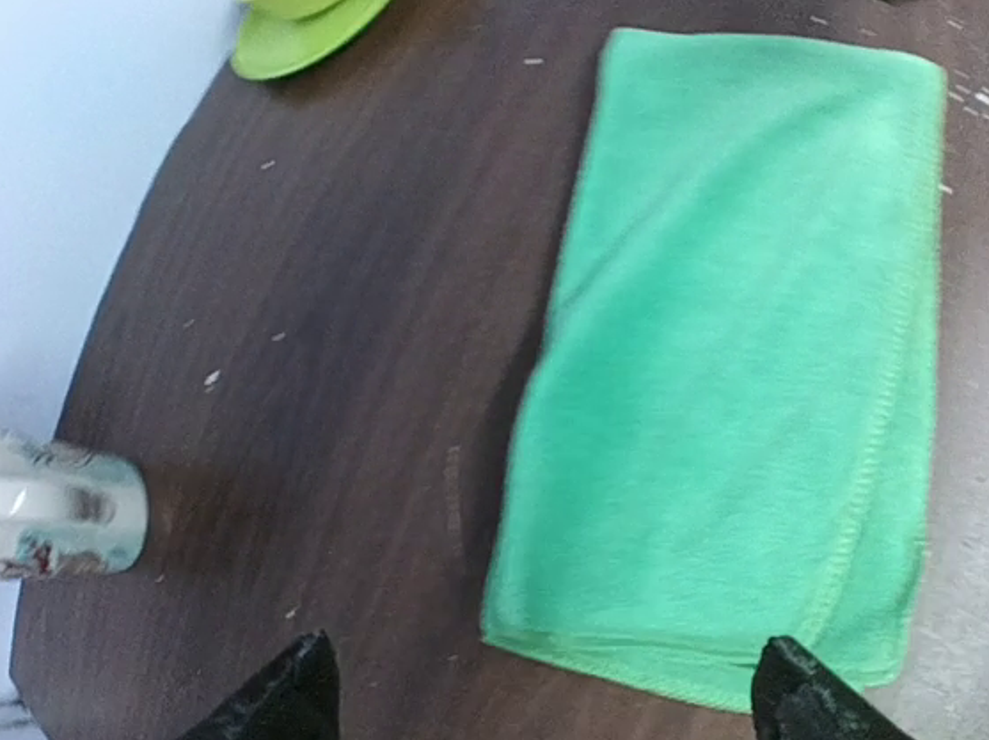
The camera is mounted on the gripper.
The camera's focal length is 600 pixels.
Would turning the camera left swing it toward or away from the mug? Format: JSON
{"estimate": "toward"}
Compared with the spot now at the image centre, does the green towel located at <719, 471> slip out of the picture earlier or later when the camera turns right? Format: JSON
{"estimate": "later"}
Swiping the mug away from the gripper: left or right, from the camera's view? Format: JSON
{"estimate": "left"}
